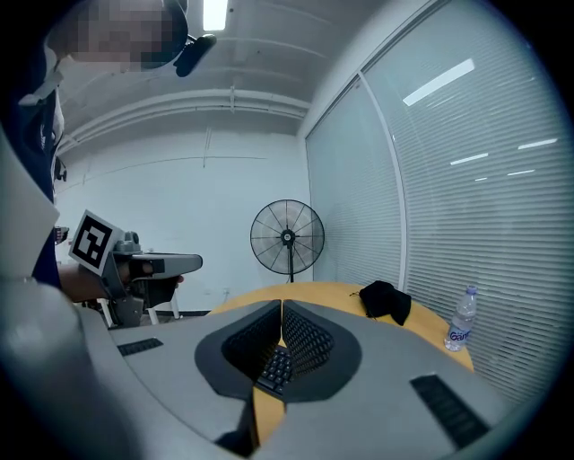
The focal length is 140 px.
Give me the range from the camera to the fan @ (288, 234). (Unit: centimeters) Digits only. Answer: 134.7
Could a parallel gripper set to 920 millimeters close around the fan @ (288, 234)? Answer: yes
